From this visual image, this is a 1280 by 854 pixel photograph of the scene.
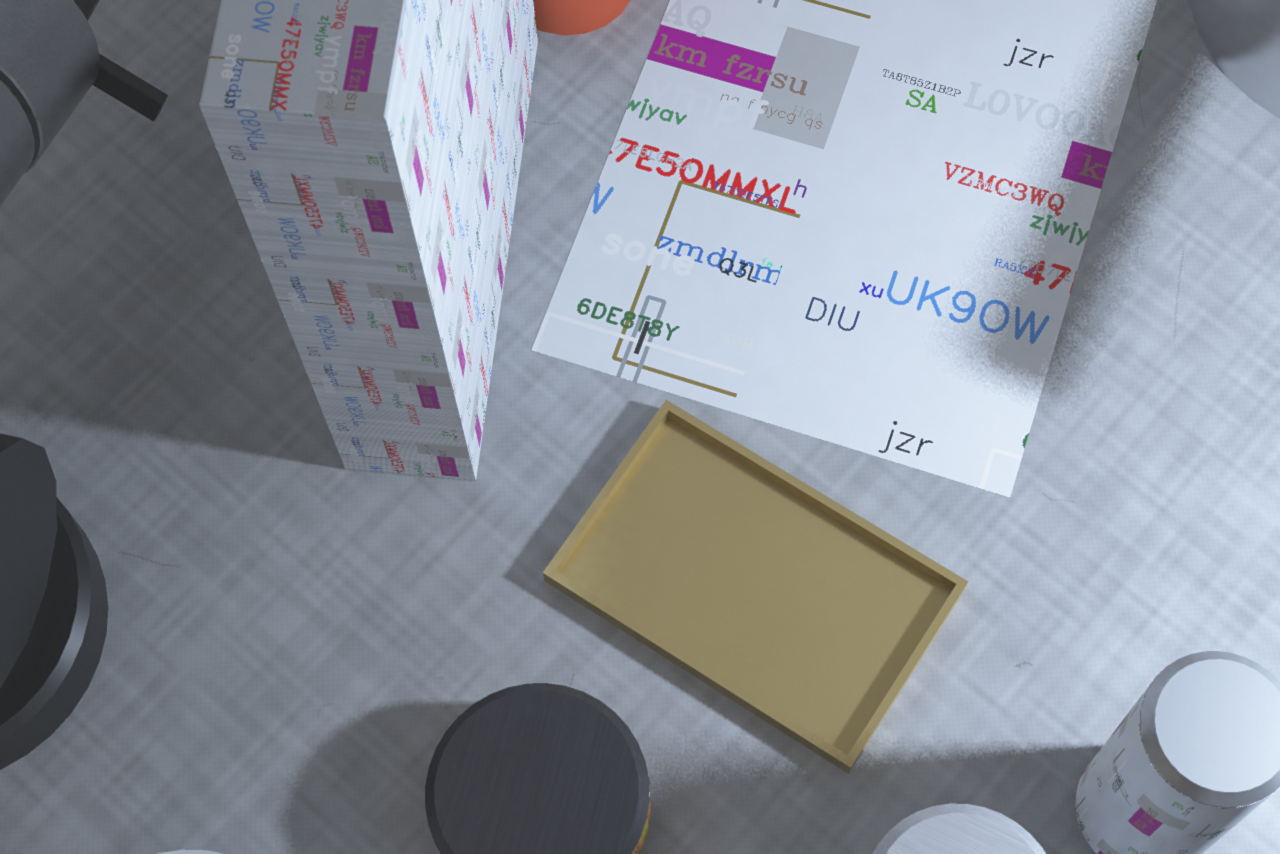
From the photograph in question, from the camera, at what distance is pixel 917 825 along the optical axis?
705mm

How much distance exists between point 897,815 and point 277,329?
1.085ft

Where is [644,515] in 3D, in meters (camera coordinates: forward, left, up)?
(0.875, -0.002, -0.036)

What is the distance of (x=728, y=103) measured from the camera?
95.1cm

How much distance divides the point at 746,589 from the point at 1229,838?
0.690 feet

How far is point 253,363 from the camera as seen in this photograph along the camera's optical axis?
907 millimetres

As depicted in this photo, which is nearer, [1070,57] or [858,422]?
[858,422]

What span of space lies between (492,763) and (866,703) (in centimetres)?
15.1

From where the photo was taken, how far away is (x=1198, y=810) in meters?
0.71

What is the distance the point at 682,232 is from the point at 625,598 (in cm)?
16.9

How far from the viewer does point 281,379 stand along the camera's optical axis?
0.90 m

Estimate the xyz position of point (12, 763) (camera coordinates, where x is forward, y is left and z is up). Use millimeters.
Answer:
(843, 248, -133)

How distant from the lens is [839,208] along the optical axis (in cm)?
93.0

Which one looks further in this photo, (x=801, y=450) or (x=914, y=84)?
(x=914, y=84)

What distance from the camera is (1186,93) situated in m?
0.95

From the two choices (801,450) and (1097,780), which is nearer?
(1097,780)

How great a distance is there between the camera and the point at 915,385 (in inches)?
35.34
